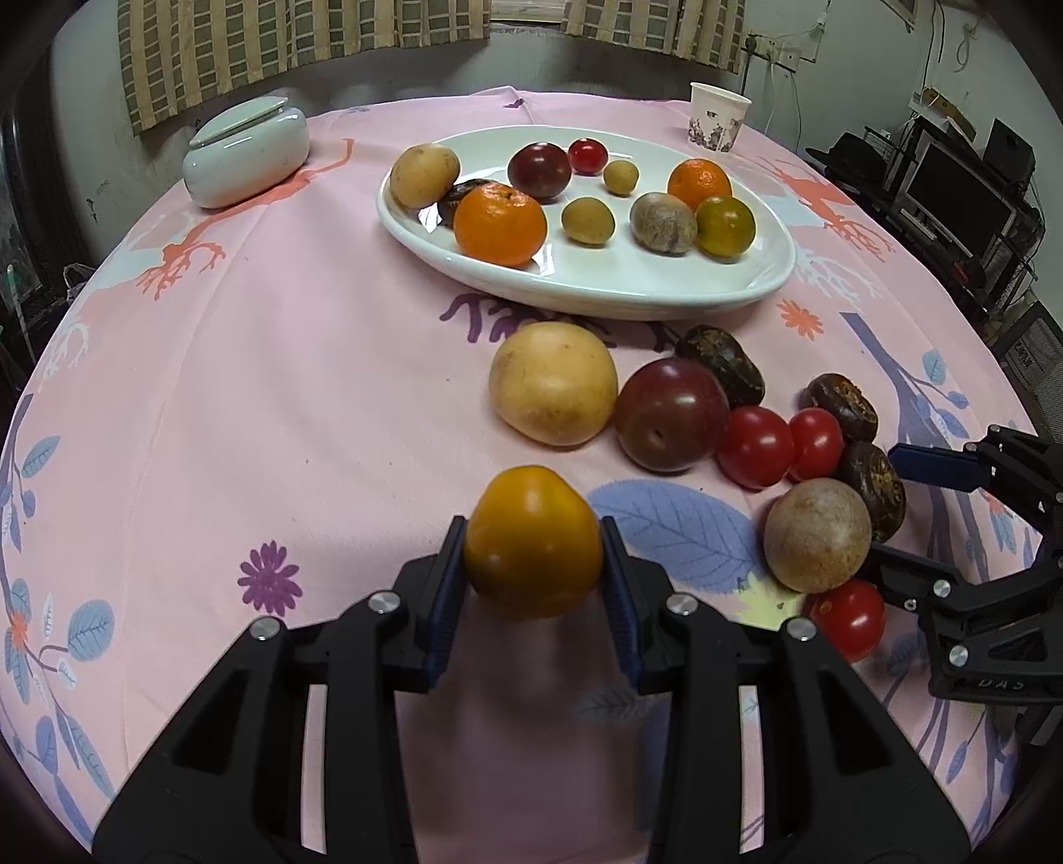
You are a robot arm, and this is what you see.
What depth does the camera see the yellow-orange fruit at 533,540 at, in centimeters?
9.4 cm
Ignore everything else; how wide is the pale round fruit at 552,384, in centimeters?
4.4 cm
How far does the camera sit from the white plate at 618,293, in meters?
0.141 m
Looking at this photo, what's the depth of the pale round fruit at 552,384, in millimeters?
129 mm
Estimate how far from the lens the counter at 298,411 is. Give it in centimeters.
14.7 cm
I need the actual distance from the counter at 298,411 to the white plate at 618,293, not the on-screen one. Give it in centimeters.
13.4 cm
